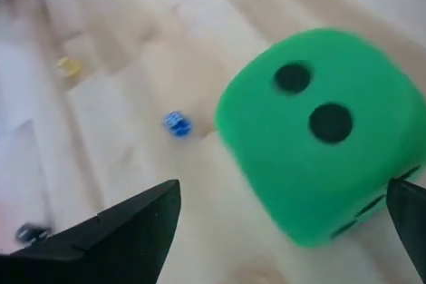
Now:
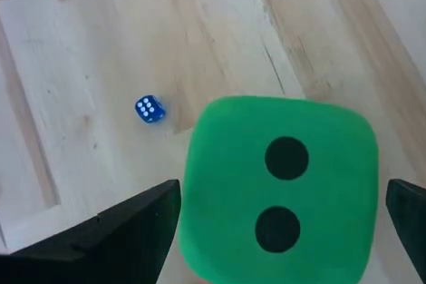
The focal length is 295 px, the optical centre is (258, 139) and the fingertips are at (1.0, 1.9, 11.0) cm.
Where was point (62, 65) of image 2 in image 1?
[111, 116]
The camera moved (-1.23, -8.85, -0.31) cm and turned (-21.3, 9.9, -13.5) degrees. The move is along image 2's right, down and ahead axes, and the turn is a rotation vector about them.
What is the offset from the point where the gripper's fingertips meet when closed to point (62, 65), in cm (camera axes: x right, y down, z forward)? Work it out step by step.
Match in image 1: (111, 116)
Lens distortion: small
Without the rotation = (111, 116) rotated by (21.3, -9.9, 13.5) degrees = (40, -66)
Shift in y = -66 - 65 = -131 px
Pixels from centre = -66 - 139 = -205 px
Depth = (focal length × move down - pixels from centre × move ahead) / shift = (295 × (-8.85) - (-205) × (-0.31)) / (-131) = (-2610.75 - 63.55) / (-131) = -2674.3 / (-131) = 20.4 cm
Right of the camera = (x - centre x) × depth / focal length = (62 - 258) × 20.4 / 295 = -13.6 cm
Down from the camera = (y - centre y) × depth / focal length = (65 - 139) × 20.4 / 295 = -5.1 cm
From the fingertips = (right, down, depth) - fingertips = (-13.6, -5.1, 20.4) - (1.0, 1.9, 11.0) = (-14.6, -7.0, 9.4) cm
Between the fingers? no
